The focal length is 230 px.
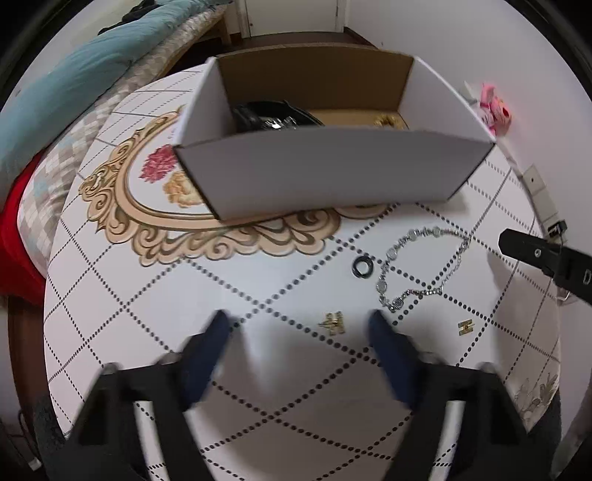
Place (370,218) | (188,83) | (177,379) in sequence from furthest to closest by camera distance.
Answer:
(188,83), (370,218), (177,379)

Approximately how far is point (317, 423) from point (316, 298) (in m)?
0.07

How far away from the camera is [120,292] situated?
126mm

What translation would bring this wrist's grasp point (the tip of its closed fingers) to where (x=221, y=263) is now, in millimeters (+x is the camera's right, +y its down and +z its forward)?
(-47, -27, 3)

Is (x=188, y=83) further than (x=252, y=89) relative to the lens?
Yes

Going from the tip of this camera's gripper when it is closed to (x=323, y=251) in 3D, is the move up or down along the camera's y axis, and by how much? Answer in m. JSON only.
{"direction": "up", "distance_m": 0.035}

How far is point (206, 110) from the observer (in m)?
0.11

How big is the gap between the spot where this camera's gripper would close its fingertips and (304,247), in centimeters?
3.7

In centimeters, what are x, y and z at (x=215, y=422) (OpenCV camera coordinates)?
(-4.9, 10.1, 9.9)

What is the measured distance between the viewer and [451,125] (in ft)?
0.38

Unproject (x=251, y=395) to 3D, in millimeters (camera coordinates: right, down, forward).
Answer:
(-26, 80, 106)

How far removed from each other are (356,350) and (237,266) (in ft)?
0.28

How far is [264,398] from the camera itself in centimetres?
10.6

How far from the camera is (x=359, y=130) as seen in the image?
3.28 inches

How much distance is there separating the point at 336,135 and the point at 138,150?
0.696 feet

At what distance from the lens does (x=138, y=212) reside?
149 mm

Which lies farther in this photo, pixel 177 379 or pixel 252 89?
pixel 252 89

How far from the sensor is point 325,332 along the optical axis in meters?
0.12

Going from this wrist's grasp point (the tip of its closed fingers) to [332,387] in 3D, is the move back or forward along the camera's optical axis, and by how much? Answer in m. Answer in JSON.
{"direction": "back", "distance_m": 0.023}

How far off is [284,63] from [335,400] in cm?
23.5

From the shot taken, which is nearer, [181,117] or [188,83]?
[181,117]

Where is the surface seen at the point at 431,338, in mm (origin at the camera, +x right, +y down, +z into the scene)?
(82, 53, 114)

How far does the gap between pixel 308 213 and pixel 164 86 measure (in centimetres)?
32.0

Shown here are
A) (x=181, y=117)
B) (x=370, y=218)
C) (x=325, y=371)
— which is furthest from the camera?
(x=370, y=218)

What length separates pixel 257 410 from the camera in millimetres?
104

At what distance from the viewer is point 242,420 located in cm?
10.0

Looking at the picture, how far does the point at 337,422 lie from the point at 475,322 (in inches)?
4.39
